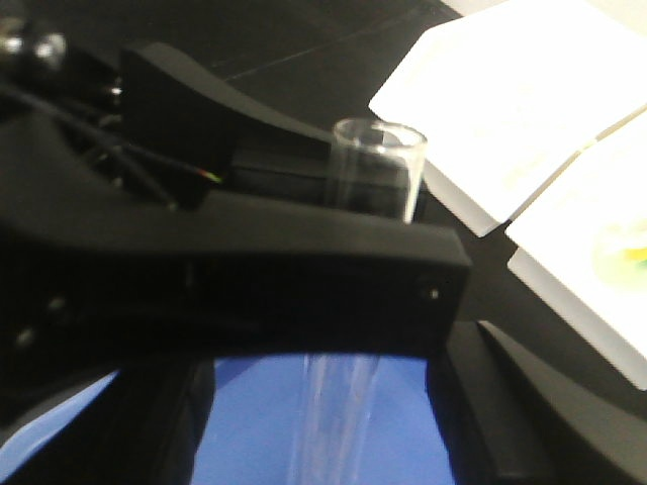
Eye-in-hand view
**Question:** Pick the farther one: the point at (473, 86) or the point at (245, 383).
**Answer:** Looking at the point at (473, 86) and the point at (245, 383), the one further back is the point at (473, 86).

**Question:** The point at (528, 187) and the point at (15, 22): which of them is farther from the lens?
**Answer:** Of the point at (528, 187) and the point at (15, 22), the more distant from the viewpoint is the point at (528, 187).

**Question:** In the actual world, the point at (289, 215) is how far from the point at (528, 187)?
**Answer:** Measured point to point, the point at (289, 215) and the point at (528, 187) are 34.2 centimetres apart.

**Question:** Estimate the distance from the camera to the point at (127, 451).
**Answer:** The distance between the lens and the point at (127, 451) is 7.5 centimetres.

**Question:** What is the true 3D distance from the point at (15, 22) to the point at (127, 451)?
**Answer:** The actual distance between the point at (15, 22) and the point at (127, 451) is close to 8.5 centimetres.

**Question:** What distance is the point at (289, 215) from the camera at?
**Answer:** The point at (289, 215) has a depth from the camera of 7.0 centimetres.

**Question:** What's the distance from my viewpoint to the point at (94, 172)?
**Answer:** In this image, the depth of the point at (94, 172) is roughly 7.3 centimetres.

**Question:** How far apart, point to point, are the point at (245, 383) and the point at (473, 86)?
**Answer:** Straight-line distance, the point at (245, 383) to the point at (473, 86): 35.2 centimetres.

